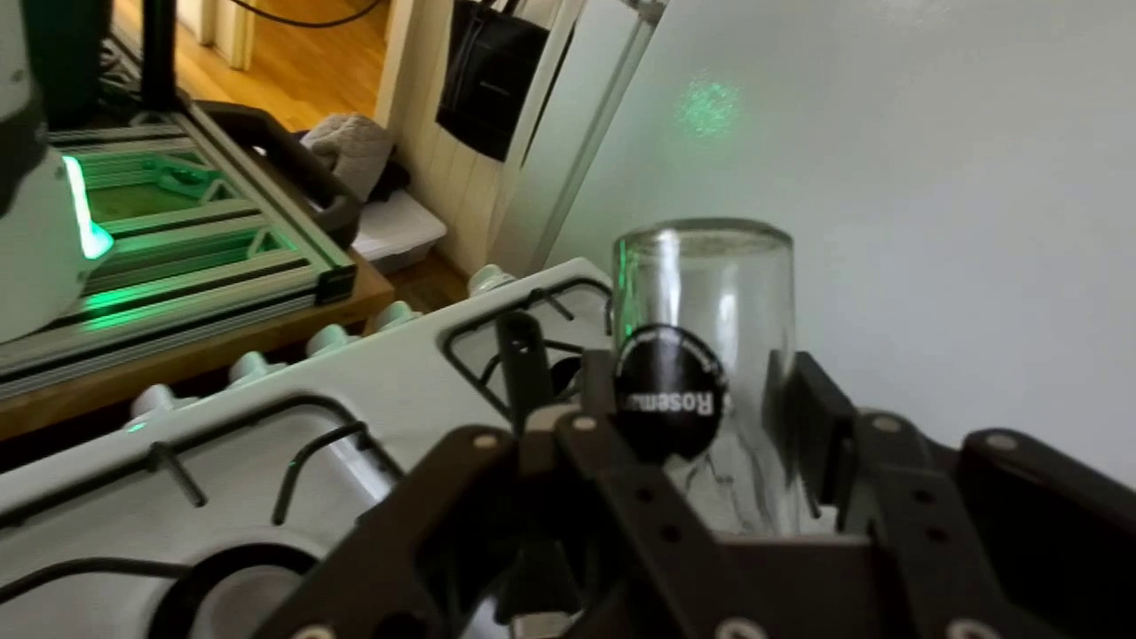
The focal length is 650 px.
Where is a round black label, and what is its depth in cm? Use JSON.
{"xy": [668, 366], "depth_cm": 14.7}
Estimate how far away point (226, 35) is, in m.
2.394
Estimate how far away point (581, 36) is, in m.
0.762
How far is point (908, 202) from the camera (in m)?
0.593
